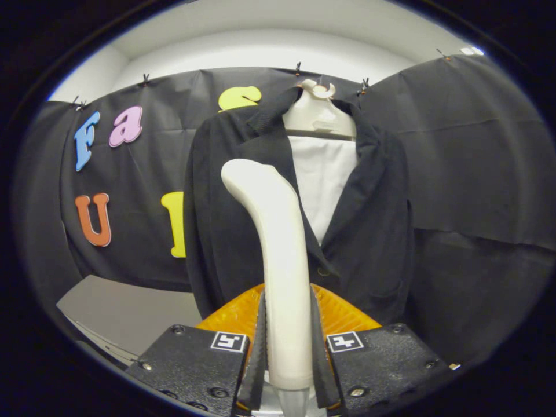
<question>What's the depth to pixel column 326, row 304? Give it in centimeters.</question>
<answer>Around 9.7 cm.</answer>
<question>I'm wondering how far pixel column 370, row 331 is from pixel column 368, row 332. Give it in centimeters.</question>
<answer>Around 0.1 cm.</answer>
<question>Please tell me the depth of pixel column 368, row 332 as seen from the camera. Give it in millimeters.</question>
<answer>Around 55 mm.</answer>
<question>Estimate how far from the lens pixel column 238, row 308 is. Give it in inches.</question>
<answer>Around 3.7 in.</answer>
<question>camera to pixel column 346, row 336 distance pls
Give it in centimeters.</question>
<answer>Around 5.6 cm.</answer>
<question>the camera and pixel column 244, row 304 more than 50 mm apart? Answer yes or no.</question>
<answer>Yes.</answer>
